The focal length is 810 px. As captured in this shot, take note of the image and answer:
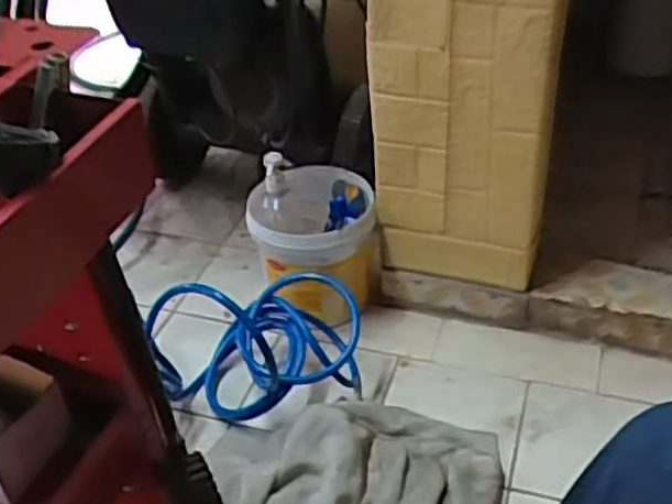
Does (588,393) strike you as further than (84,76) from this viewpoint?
No

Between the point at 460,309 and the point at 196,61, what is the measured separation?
1.784ft

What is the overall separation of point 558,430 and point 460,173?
0.373m

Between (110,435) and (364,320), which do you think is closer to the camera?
(110,435)

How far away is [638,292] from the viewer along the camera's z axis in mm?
1197

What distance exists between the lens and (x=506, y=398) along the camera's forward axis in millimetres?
1150

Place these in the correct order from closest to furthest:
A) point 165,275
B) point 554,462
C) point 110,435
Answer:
point 110,435 < point 554,462 < point 165,275

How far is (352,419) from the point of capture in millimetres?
1060

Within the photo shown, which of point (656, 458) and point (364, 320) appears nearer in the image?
point (656, 458)

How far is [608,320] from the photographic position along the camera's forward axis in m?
1.190

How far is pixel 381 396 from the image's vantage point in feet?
3.781

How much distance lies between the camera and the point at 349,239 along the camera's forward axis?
1138 millimetres

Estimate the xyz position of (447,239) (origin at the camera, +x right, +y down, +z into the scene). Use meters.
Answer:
(0.163, -0.019, 1.187)

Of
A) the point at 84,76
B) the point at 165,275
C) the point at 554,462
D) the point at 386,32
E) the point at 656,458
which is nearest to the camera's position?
the point at 656,458

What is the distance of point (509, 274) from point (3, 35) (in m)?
0.855

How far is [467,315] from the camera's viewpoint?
1260 mm

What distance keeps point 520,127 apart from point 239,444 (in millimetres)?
560

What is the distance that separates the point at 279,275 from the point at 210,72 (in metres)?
0.315

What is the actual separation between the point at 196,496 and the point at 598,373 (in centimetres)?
73.0

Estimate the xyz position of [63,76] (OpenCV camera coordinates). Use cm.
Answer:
(-14.7, -9.5, 43.2)

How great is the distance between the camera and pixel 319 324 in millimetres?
1241

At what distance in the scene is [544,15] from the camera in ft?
3.109

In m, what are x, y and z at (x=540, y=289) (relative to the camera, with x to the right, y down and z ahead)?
(0.307, 0.057, 1.222)
